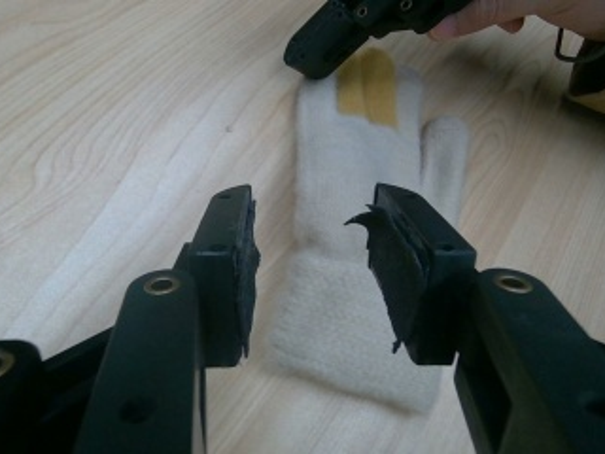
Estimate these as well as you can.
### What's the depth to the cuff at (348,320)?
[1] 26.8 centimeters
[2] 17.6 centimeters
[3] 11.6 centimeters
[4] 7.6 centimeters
2

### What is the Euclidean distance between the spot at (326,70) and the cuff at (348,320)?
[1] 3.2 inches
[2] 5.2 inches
2

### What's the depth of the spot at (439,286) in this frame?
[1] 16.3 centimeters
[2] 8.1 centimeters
2

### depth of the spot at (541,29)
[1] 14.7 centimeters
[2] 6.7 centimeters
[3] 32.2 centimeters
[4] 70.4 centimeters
3

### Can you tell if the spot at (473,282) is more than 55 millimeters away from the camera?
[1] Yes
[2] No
1

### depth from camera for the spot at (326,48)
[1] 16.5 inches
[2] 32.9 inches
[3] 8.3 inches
3

